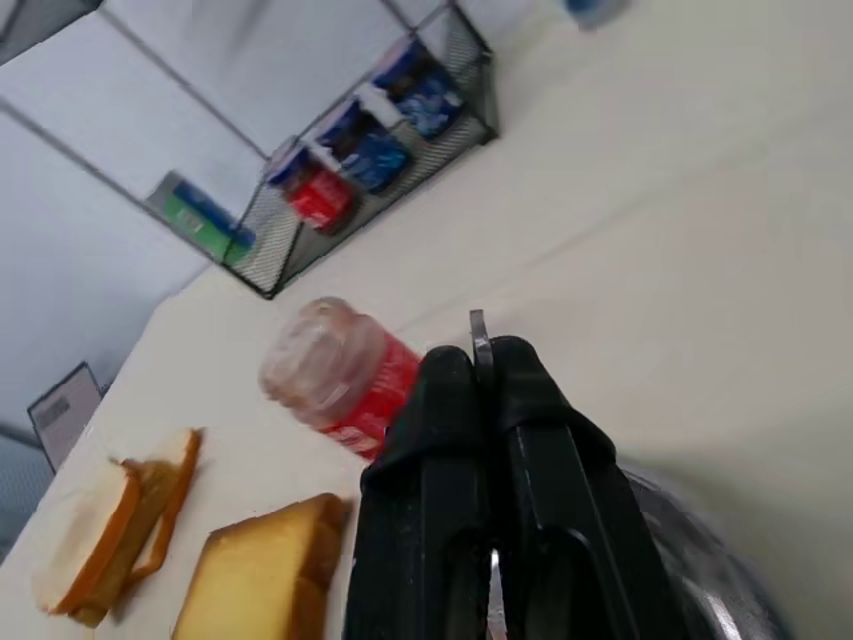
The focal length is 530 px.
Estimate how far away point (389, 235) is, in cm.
45.0
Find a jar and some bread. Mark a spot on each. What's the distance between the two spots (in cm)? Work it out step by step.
Jar: at (341, 374), depth ≈ 22.2 cm
Bread: at (259, 587), depth ≈ 25.3 cm
Offset across the image ≈ 11.5 cm
Depth offset = 25.3 − 22.2 = 3.1 cm
Distance = √(offset across the image² + depth offset²) = √(11.5² + 3.1²) = 11.9 cm
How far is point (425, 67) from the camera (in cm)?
44.8
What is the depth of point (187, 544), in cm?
37.7
